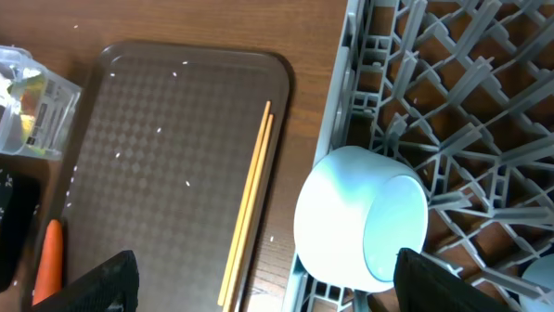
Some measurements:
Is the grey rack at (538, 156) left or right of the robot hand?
Right, judging by the image.
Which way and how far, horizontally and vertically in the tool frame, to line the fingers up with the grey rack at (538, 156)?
You'd move 24.4 cm right and 3.4 cm down.
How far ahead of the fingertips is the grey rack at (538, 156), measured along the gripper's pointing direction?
18.0 cm from the fingertips.
